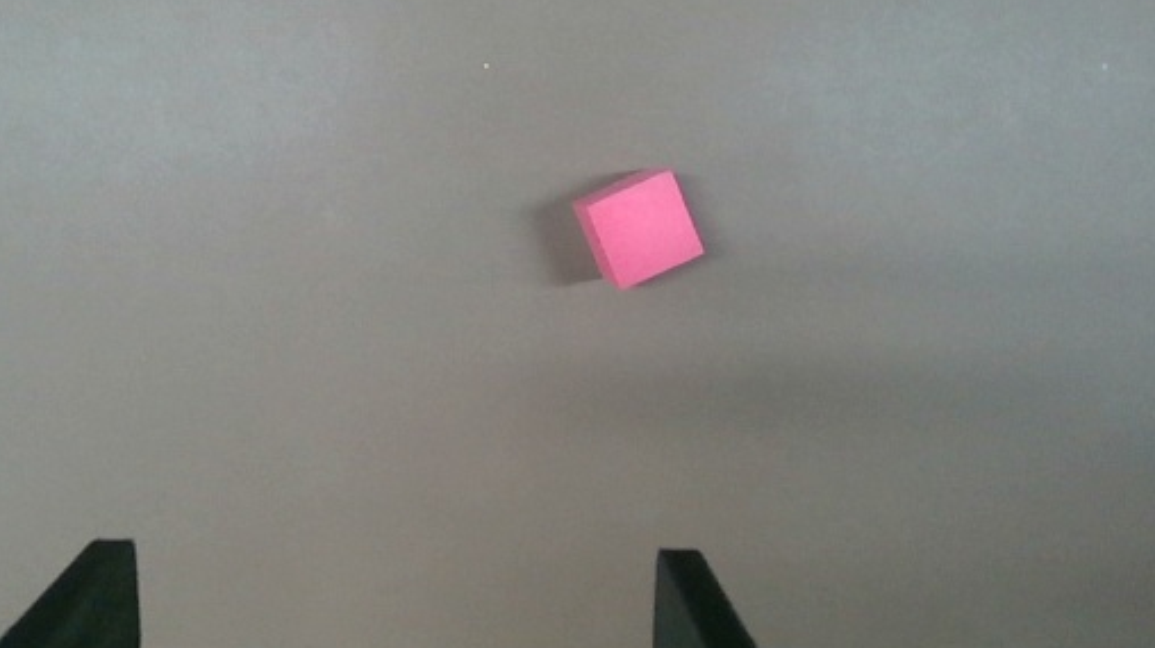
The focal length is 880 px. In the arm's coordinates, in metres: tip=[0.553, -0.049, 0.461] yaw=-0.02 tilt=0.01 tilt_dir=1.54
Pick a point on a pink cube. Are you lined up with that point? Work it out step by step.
Pink cube: pixel (640, 228)
Going straight down, the gripper lands at: (439, 302)
Gap right in the picture: about 0.130 m
Gap up in the picture: about 0.053 m
Picture right, in the arm's axes = (cos(yaw), sin(yaw)) = (cos(-0.02), sin(-0.02)) = (1.000, -0.020)
Picture up, in the arm's axes = (-sin(yaw), cos(yaw)) = (0.020, 1.000)
Move = gap right * picture right + gap up * picture up = 0.130 * (1.000, -0.020) + 0.053 * (0.020, 1.000) = (0.131, 0.050) m
Target = tip + move = (0.553, -0.049) + (0.131, 0.050) = (0.684, 0.001) m
Distance to move = sqrt(0.131^2 + 0.050^2) = 0.140 m
Lined up (within 0.02 m)? 0.140 >= 0.02, so no
